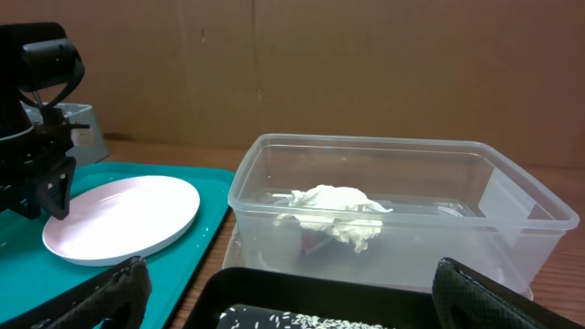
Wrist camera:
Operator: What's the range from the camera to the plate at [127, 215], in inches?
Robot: 16.1 in
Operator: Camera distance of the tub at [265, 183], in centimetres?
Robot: 43.0 cm
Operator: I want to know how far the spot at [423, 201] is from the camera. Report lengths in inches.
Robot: 17.4 in
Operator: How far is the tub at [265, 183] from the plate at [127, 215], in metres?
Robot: 0.195 m
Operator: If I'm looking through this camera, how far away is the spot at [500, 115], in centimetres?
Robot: 54.4 cm
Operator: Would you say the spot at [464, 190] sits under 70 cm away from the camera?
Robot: yes
